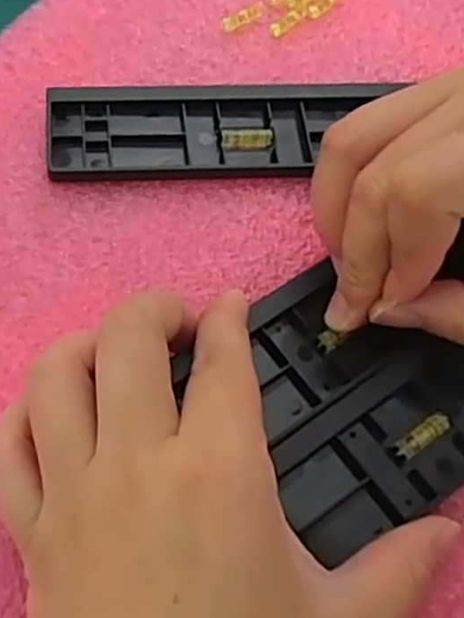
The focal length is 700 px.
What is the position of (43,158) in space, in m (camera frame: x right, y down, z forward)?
(-0.076, -0.061, 0.269)

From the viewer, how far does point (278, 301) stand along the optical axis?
0.254 meters

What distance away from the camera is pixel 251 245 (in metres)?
0.271

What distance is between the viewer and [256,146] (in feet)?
0.940

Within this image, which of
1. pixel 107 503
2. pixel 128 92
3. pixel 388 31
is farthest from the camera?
pixel 388 31

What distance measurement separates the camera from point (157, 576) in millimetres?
164

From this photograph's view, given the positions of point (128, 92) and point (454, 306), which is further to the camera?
point (128, 92)

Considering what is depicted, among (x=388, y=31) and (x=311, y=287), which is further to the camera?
(x=388, y=31)

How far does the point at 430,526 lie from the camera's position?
0.225m

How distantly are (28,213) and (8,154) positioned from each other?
0.096 feet

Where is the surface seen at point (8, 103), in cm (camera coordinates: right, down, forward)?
(-9.3, -8.6, 27.6)

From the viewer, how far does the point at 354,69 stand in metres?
0.315

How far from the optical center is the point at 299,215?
279 mm

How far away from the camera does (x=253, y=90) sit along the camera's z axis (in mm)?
290

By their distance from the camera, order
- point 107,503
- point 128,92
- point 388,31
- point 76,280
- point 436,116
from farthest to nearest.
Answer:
1. point 388,31
2. point 128,92
3. point 76,280
4. point 436,116
5. point 107,503

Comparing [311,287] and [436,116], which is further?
[311,287]

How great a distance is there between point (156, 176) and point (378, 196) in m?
0.091

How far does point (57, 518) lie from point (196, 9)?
0.776ft

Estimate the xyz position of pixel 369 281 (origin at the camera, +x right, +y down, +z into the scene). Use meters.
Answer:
(0.043, -0.010, 0.239)

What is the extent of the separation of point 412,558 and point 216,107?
17.9 cm

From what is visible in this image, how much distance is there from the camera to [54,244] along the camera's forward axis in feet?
0.839
